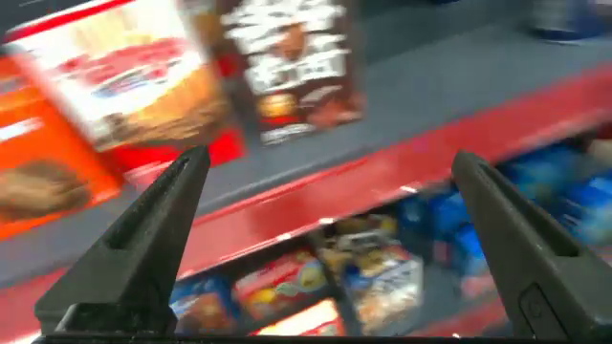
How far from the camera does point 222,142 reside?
265mm

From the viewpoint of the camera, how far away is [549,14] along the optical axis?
0.307 m

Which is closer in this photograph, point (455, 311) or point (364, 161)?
point (364, 161)

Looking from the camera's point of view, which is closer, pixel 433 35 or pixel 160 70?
pixel 160 70

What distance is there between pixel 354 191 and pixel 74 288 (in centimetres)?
19.7

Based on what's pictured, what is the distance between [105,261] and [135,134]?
19.5cm

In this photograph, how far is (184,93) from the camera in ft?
0.760

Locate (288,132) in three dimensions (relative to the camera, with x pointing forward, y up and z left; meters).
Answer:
(0.271, 0.038, 0.014)

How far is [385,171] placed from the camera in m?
0.244

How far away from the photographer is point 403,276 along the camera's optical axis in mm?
456

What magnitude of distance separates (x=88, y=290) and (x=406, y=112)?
0.853 ft

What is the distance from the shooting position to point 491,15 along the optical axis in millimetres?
380

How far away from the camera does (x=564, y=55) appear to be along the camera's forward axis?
0.939 feet

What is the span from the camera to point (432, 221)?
1.754 feet

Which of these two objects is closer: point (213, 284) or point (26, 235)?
point (26, 235)

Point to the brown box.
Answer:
[286, 66]

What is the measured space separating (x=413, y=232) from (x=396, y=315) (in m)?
0.152

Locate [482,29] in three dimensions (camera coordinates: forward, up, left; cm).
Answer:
(36.0, 16.9, -20.4)
